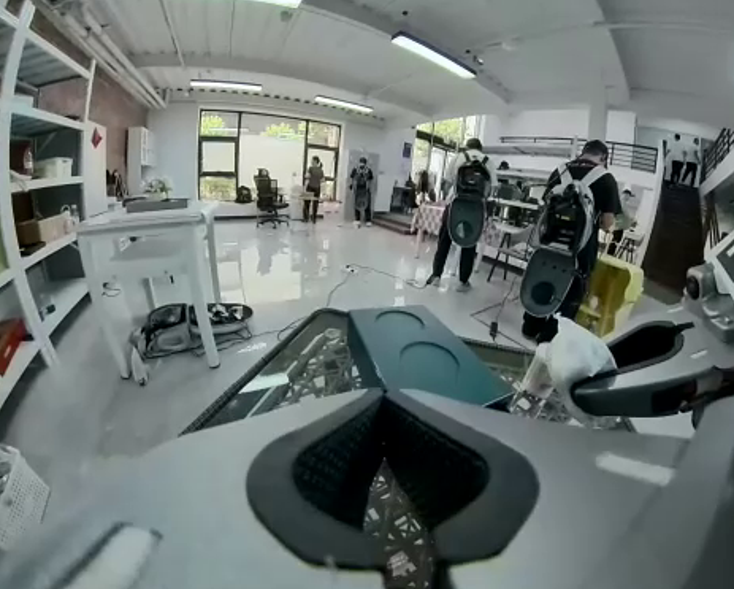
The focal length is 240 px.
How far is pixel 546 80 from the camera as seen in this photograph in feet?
6.540

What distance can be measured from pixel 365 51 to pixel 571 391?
385.9 centimetres

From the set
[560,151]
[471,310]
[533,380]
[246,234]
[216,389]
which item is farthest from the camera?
[246,234]

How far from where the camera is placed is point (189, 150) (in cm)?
359.6

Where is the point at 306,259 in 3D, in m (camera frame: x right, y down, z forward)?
(-0.720, -0.411, 2.784)

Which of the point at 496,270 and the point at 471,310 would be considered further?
the point at 496,270

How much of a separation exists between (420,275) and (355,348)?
2.371 metres

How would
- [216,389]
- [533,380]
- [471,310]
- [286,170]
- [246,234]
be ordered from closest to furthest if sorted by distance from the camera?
[533,380] → [216,389] → [471,310] → [246,234] → [286,170]

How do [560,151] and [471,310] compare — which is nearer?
[471,310]

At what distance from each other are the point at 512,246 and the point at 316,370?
2.869m

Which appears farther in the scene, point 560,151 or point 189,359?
point 560,151

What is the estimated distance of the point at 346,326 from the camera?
48.6cm

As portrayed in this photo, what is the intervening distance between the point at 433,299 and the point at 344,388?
6.175 ft

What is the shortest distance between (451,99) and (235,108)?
13.821ft

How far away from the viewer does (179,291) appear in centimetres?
181.0

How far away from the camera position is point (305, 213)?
4860mm

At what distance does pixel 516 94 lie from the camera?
2.669m

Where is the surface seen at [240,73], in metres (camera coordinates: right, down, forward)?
(-2.013, -3.361, 2.574)

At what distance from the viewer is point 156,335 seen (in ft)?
3.630

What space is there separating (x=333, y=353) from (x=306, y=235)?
3709 mm

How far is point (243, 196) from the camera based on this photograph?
4.522 m

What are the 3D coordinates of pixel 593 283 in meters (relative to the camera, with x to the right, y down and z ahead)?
(1.854, -0.055, 1.508)

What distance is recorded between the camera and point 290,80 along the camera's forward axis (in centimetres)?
286.3
